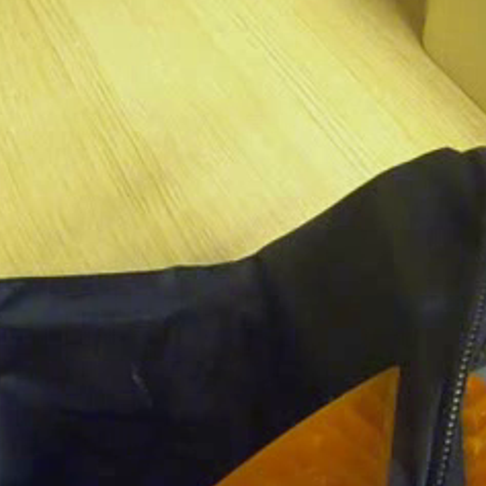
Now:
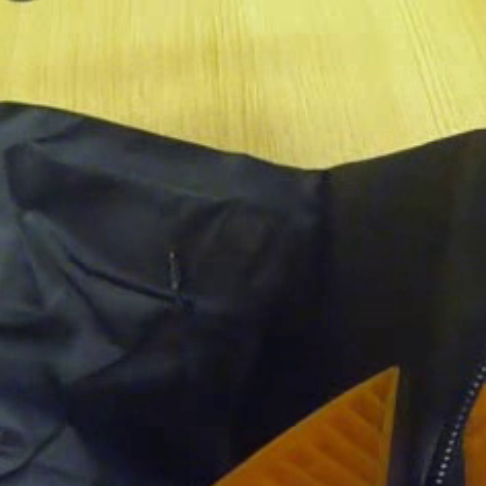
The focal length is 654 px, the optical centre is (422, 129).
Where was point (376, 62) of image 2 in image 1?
[268, 119]
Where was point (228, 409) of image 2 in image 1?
out of view
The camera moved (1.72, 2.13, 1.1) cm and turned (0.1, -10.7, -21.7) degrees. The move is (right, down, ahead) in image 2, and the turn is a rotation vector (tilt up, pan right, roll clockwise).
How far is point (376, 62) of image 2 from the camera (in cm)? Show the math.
Match in image 1: (268, 119)
Lens distortion: too large to triangulate
Depth: about 44.0 cm
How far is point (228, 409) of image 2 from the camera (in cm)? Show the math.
Match in image 1: out of view, so can't triangulate
Depth: about 26.1 cm
